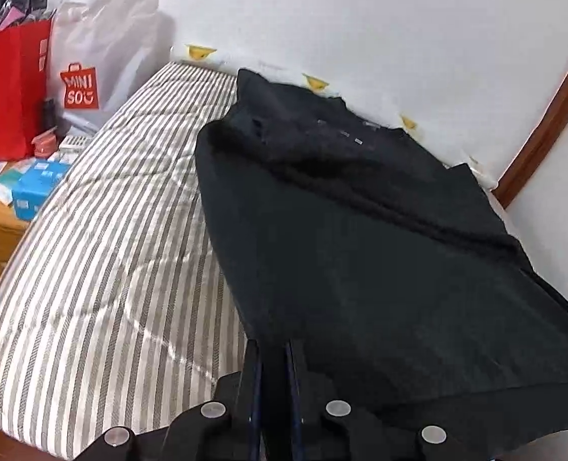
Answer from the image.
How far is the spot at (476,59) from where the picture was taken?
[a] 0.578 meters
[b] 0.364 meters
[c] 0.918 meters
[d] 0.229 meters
[a]
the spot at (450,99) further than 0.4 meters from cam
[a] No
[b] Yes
[b]
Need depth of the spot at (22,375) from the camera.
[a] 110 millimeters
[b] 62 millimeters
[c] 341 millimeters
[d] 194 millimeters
[a]
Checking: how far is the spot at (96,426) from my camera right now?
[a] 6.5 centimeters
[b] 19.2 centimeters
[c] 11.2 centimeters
[c]
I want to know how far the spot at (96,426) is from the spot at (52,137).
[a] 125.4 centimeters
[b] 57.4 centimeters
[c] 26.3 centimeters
[b]
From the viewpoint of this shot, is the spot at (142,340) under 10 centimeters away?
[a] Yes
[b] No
[b]
